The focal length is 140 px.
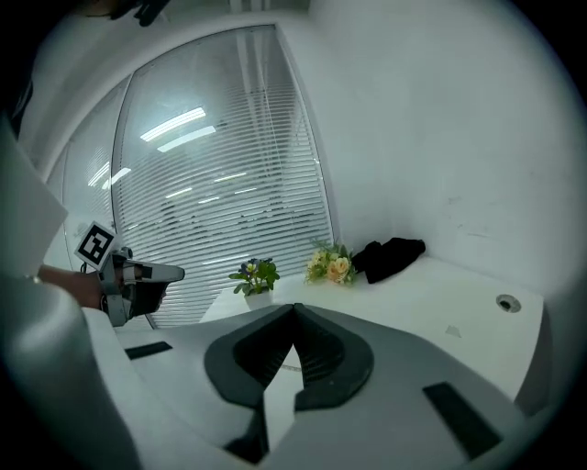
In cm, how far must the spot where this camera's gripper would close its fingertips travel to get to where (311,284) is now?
37.0

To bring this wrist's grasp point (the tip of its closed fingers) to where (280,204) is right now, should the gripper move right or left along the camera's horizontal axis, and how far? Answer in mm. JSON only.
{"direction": "left", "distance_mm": 48}

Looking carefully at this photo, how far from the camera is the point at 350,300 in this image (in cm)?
32.1

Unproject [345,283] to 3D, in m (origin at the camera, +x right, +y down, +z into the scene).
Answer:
(0.148, 0.137, 0.374)

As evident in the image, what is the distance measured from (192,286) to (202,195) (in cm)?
40.8

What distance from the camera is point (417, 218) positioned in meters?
0.42

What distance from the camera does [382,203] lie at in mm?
541

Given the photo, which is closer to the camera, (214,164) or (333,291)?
(333,291)

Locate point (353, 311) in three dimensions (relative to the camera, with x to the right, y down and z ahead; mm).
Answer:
(137, 174, 281)

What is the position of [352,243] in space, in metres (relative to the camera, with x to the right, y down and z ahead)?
(0.247, 0.034, 0.557)

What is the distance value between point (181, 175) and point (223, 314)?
0.57m

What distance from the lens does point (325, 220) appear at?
22.86 inches

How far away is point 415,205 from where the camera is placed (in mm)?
423

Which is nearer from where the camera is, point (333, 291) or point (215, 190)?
point (333, 291)

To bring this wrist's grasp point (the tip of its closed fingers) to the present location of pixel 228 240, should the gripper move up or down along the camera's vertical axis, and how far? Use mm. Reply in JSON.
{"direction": "up", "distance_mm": 35}

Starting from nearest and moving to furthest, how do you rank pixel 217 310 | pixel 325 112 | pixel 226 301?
1. pixel 217 310
2. pixel 226 301
3. pixel 325 112

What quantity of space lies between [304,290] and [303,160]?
0.51 m

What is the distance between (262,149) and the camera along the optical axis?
0.52 meters

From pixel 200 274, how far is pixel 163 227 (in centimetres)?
27.3

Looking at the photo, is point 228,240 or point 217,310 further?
point 228,240

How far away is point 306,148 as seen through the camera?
54.6 centimetres

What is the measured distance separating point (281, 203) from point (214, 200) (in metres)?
0.27

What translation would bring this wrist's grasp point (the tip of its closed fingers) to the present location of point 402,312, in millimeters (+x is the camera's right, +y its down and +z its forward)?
(237, 110, 122)

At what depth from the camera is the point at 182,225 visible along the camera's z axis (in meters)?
0.50

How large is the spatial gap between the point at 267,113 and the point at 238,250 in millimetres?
613

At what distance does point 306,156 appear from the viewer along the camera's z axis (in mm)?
550

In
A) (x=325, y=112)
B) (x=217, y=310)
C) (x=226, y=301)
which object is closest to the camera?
(x=217, y=310)
